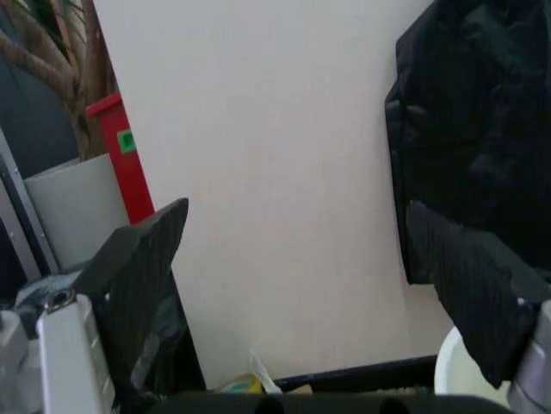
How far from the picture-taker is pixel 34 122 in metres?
0.946

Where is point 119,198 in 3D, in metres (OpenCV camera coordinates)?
(-0.432, -0.021, 0.772)

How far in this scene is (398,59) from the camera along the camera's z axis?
417 millimetres

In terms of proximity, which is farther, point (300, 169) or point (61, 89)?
point (61, 89)

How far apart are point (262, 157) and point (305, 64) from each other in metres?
0.138

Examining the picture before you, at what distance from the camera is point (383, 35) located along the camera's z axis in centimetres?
42.9

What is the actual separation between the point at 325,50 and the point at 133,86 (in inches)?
13.36

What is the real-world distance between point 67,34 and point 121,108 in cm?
43.8

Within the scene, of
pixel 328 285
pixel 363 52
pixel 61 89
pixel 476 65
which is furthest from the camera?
pixel 61 89

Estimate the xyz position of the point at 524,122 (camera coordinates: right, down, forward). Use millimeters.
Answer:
(336, -86, 370)

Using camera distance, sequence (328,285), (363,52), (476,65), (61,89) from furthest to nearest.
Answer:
1. (61,89)
2. (328,285)
3. (363,52)
4. (476,65)

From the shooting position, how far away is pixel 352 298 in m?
0.549

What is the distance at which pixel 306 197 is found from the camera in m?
0.510

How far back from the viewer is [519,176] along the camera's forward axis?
38.7 centimetres

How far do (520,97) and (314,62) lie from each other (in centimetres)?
28.2

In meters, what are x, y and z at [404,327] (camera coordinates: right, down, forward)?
(0.258, 0.176, 0.550)

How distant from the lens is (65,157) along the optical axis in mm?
959

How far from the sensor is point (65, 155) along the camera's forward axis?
95.7 centimetres

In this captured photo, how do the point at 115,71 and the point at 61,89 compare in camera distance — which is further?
the point at 61,89

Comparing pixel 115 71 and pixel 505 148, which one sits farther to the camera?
pixel 115 71

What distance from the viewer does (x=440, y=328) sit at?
541mm

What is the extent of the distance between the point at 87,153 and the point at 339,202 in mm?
812

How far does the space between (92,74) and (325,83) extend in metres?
0.741
